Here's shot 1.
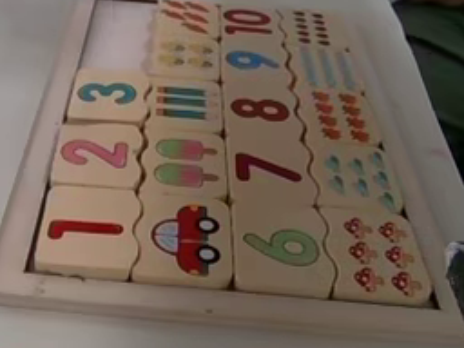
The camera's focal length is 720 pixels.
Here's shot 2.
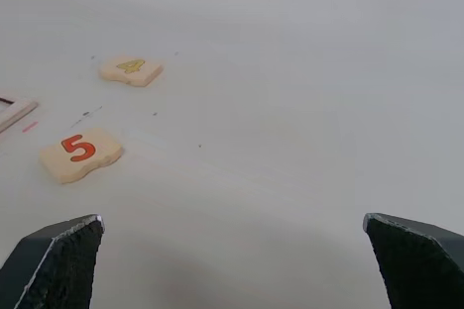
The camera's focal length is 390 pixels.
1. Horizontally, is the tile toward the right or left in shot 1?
left
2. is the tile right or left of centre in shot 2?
left
